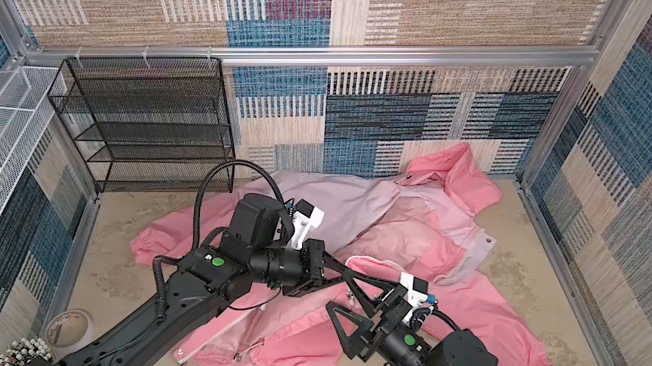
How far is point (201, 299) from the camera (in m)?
0.54
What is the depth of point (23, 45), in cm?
91.3
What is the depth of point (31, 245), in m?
0.99
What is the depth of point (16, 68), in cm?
90.6
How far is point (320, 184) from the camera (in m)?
1.16
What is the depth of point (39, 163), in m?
1.02
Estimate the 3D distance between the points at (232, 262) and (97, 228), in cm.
69.4
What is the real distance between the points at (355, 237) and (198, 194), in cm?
46.1
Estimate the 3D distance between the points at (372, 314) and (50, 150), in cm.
88.4
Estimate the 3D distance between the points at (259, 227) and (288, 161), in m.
0.63
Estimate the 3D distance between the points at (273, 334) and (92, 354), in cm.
42.6
